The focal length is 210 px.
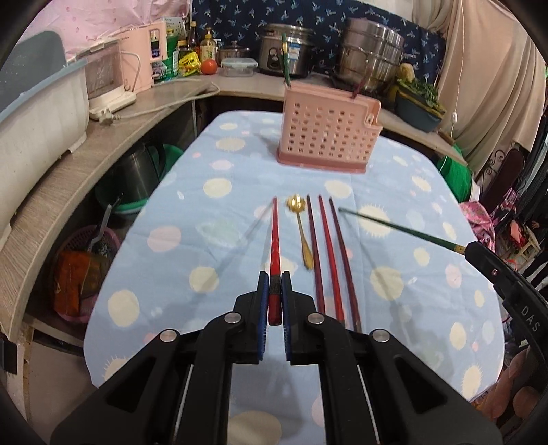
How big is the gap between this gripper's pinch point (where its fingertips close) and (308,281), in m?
0.123

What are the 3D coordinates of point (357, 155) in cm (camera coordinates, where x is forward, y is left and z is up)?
(37.2, -16.0, 12.9)

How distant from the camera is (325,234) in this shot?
0.288 m

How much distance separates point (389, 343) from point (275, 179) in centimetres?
32.4

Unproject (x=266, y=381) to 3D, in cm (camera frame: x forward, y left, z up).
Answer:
(16.3, 0.8, -15.6)

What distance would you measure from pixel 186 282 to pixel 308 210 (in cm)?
19.9

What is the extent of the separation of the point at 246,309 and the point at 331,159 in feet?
1.160

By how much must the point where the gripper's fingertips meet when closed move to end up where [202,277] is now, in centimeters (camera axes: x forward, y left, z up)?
(9.8, 8.3, -3.0)

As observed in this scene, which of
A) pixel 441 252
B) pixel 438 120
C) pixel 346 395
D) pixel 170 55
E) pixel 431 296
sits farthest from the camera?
pixel 438 120

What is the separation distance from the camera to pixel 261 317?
77 mm

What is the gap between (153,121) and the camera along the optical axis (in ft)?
1.160

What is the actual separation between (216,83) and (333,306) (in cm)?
77.5

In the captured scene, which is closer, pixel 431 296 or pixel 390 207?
pixel 431 296

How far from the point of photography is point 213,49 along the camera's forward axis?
75.9 cm

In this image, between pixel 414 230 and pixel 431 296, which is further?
pixel 414 230

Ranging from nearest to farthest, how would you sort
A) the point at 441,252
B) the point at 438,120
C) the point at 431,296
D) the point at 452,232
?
the point at 431,296 → the point at 441,252 → the point at 452,232 → the point at 438,120

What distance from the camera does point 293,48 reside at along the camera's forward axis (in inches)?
25.90

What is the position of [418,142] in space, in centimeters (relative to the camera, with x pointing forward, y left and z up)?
(62.1, -54.3, 30.1)

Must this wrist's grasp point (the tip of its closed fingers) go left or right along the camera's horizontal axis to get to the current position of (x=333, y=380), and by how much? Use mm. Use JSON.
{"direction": "right", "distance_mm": 16}

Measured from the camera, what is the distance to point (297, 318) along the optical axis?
0.252 feet

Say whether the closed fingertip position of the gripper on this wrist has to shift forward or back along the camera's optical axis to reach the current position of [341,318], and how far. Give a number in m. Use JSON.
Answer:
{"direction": "forward", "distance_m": 0.080}

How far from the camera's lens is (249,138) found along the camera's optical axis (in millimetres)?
444

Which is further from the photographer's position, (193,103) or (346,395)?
(193,103)

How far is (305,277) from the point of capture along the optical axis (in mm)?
245

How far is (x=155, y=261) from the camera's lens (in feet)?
0.761

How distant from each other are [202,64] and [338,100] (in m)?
0.766

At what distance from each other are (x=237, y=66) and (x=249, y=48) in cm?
33.4
